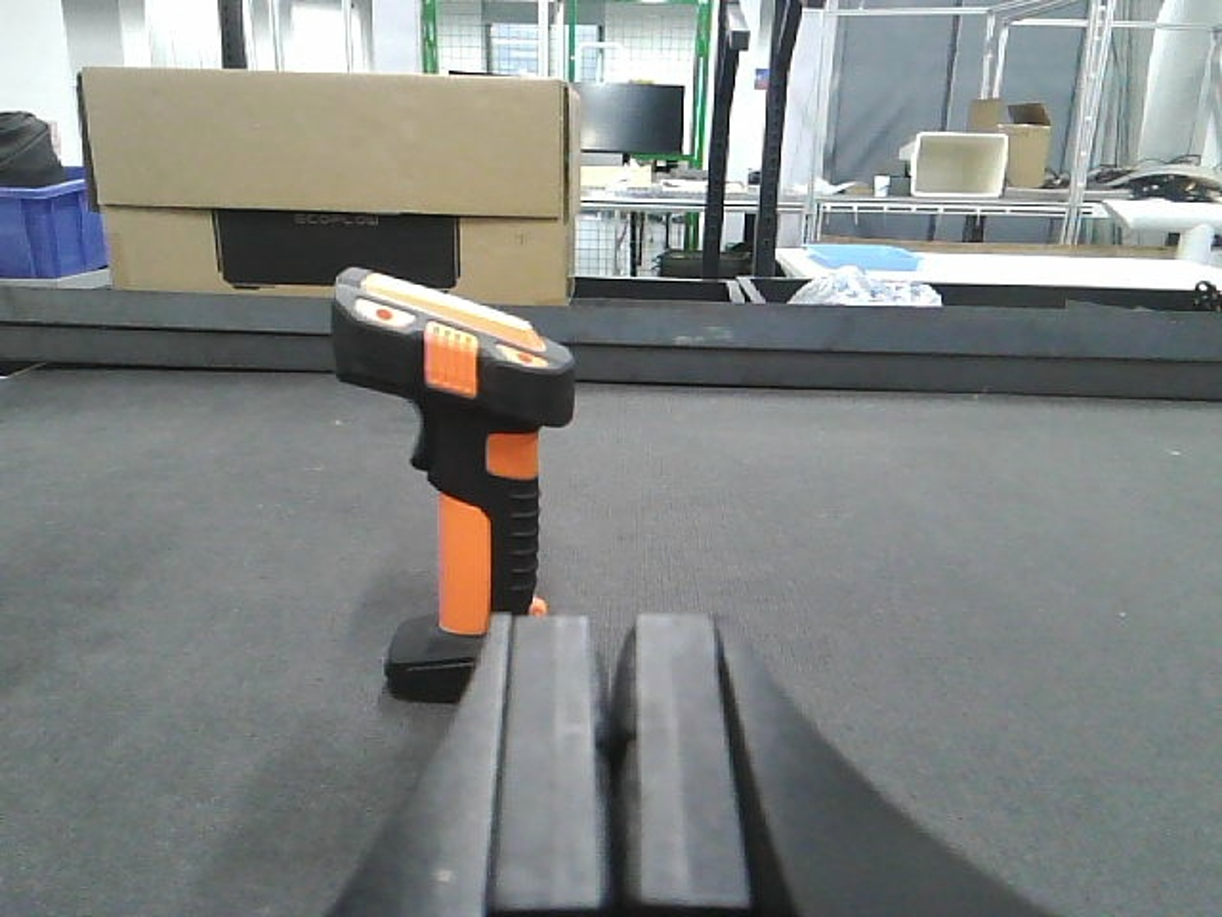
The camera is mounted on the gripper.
How far into the scene is the package near column 243, row 180, counting from the camera?
(A) 45 centimeters
(B) 21 centimeters
(C) 99 centimeters
Answer: (C)
Please tell me the depth of the blue bin near column 52, row 237 as seen from the camera.
(A) 385 centimeters
(B) 179 centimeters
Answer: (B)
I'm curious how wide the package near column 243, row 180 is.
(A) 22 centimeters
(B) 39 centimeters
Answer: (A)
Give me the direct distance from the package near column 243, row 180 to the blue bin near column 52, row 237.
(A) 50 centimeters
(B) 105 centimeters
(C) 221 centimeters
(D) 467 centimeters
Answer: (B)
Need the package near column 243, row 180's length.
(A) 185 centimeters
(B) 96 centimeters
(C) 50 centimeters
Answer: (C)
